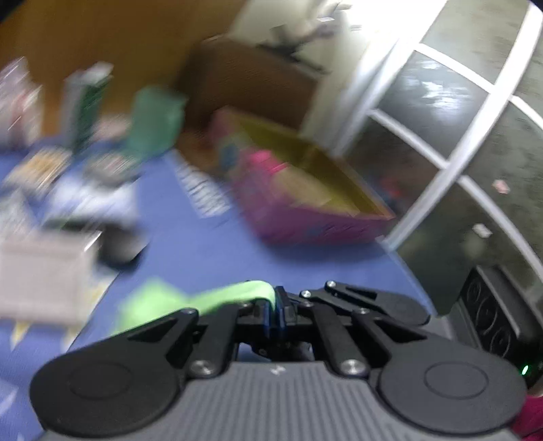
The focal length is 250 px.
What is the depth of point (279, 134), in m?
0.558
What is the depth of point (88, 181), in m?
0.215
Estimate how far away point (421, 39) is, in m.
0.486
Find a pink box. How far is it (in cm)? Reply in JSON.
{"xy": [305, 190], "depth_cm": 36.3}
